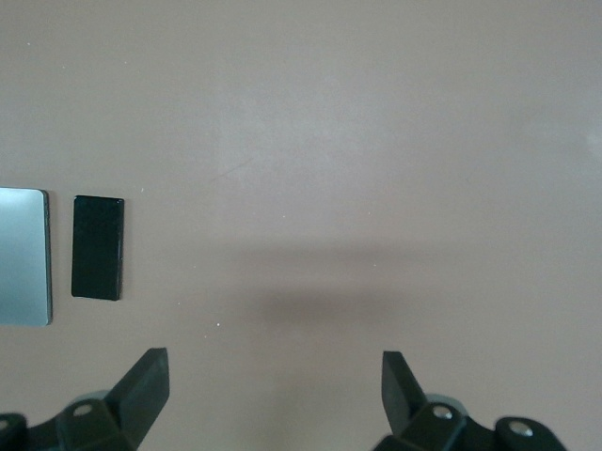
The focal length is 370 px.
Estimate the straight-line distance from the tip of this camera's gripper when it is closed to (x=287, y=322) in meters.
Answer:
0.412

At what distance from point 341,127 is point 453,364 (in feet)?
1.338

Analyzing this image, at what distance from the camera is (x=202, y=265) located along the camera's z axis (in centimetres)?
55.6

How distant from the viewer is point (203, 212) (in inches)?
21.52

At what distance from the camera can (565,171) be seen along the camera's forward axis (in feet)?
1.758

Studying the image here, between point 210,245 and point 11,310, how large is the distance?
12.88 inches

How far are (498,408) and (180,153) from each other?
25.12 inches

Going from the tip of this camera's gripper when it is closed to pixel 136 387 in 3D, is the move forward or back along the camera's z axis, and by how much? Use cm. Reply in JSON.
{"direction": "back", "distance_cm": 4.3}

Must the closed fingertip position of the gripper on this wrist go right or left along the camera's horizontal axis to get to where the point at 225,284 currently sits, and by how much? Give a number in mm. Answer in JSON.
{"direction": "left", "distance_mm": 109}

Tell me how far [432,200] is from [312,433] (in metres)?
0.418

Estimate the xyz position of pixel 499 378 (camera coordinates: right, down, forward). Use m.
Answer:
(0.313, 0.241, 0.574)

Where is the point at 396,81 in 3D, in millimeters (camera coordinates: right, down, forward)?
(134, -210, 522)

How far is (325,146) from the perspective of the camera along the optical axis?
534 mm

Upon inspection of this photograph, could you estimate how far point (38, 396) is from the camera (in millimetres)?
582

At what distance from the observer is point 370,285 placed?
558 millimetres

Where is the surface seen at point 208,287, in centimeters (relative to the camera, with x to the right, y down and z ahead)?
(-14.6, 9.4, 56.0)

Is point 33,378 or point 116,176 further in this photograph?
point 33,378

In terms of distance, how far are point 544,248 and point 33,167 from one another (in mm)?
780

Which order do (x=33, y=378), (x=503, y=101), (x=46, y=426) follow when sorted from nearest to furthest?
(x=46, y=426)
(x=503, y=101)
(x=33, y=378)

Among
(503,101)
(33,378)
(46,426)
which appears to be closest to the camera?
(46,426)

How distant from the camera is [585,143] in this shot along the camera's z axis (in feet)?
1.741

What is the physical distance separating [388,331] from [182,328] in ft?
1.061

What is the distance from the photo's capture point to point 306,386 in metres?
0.578

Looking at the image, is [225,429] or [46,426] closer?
[46,426]

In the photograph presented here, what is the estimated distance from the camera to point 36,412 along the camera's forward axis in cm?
58.5

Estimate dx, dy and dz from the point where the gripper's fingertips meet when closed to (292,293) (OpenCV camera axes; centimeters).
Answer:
(-0.7, 4.3, 39.6)

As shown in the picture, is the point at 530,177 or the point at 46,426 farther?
the point at 530,177
